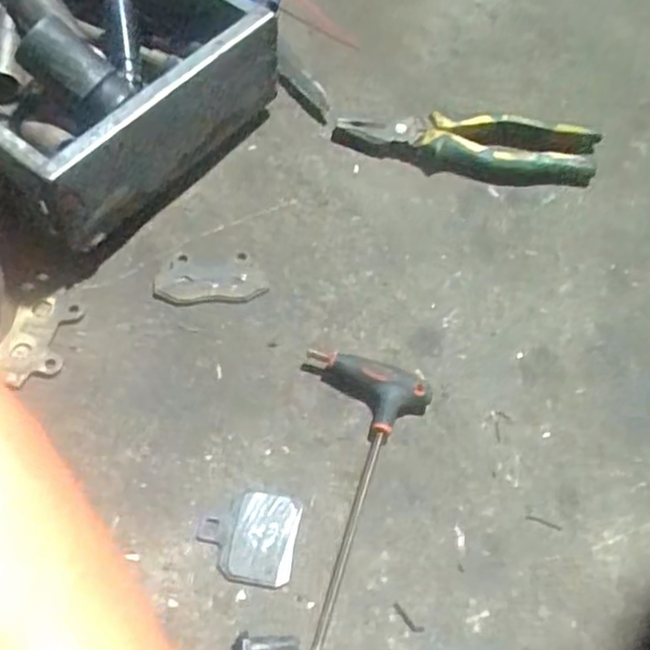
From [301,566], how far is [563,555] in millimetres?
149

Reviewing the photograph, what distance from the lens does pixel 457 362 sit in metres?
0.437

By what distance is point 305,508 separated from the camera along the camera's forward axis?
1.261 feet

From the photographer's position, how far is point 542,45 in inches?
22.40

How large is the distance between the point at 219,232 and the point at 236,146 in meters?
0.069

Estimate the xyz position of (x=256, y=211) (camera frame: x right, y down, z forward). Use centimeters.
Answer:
(-4.8, -8.1, 48.4)

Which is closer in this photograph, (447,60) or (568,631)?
(568,631)

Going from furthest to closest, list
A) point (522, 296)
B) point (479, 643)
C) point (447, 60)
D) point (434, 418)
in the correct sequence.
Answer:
point (447, 60) → point (522, 296) → point (434, 418) → point (479, 643)

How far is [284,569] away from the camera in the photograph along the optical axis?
14.44 inches

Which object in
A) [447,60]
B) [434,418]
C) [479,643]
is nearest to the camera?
[479,643]

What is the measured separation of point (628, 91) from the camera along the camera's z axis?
21.36 inches

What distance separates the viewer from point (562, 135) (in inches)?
20.21

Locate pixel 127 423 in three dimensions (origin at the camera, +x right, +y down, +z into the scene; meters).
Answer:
(-0.116, 0.058, 0.403)

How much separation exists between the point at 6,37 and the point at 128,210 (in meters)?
0.172

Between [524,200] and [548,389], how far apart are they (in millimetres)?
146

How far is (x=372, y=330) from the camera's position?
44.5 centimetres

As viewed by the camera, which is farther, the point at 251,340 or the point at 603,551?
the point at 251,340

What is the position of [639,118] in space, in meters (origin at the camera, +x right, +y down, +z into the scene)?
(0.251, -0.165, 0.537)

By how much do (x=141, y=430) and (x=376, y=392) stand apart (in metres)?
0.139

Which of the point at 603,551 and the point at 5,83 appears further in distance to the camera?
the point at 5,83

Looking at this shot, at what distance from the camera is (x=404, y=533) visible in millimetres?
381

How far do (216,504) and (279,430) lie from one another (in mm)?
55

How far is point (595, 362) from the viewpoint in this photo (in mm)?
447
